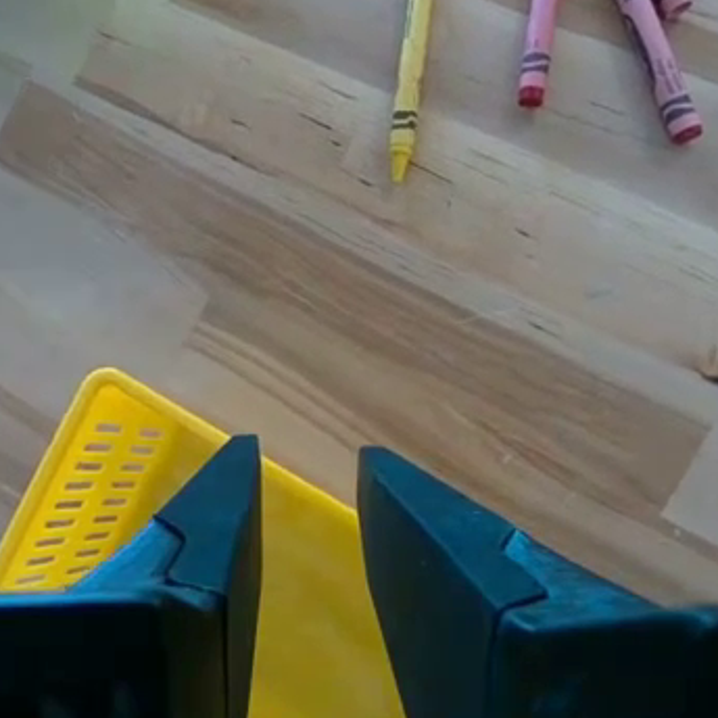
<question>To center the gripper on the yellow bin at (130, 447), go left or right?</question>
<answer>left</answer>
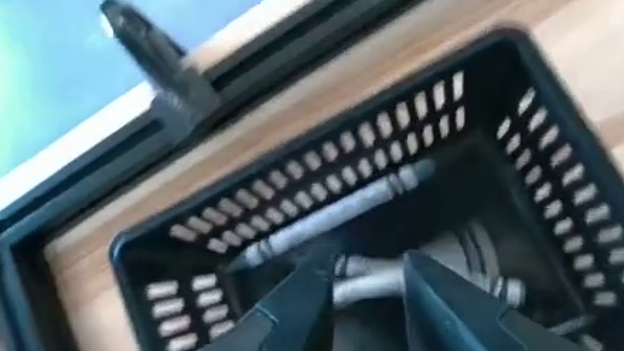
<question>To center the gripper on the grey crayon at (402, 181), go left or right?</question>
<answer>right</answer>
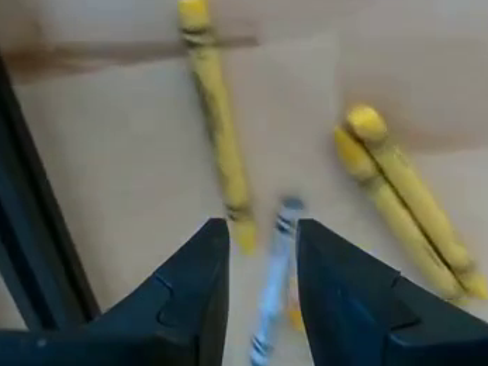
<question>To center the gripper on the yellow crayon at (198, 38), go left or right?</question>
<answer>left</answer>
